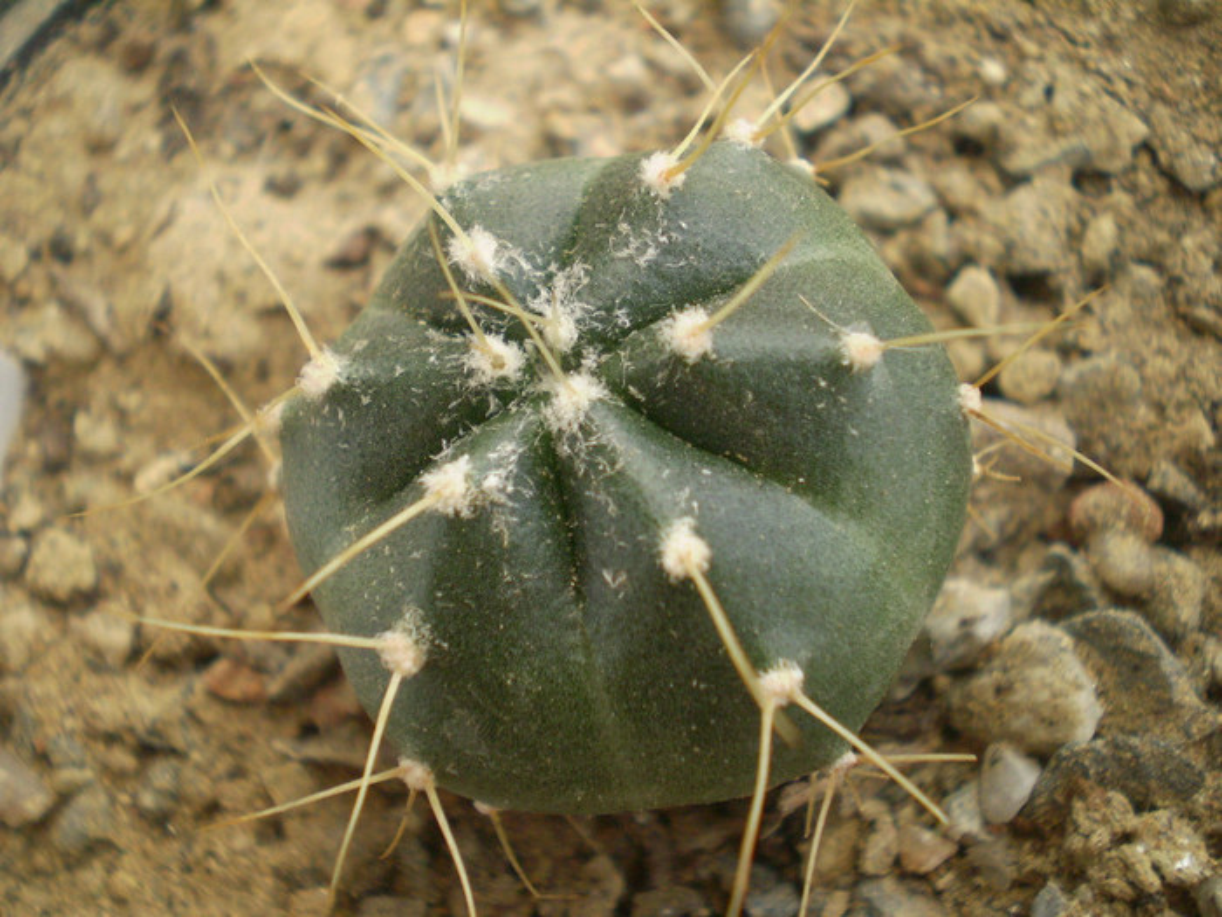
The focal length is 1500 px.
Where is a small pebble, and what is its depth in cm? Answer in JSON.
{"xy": [1029, 694], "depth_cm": 8.5}
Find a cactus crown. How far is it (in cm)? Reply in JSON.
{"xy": [606, 472], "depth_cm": 6.9}
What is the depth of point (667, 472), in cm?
6.9
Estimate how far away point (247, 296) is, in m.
0.102
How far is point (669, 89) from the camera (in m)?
0.111
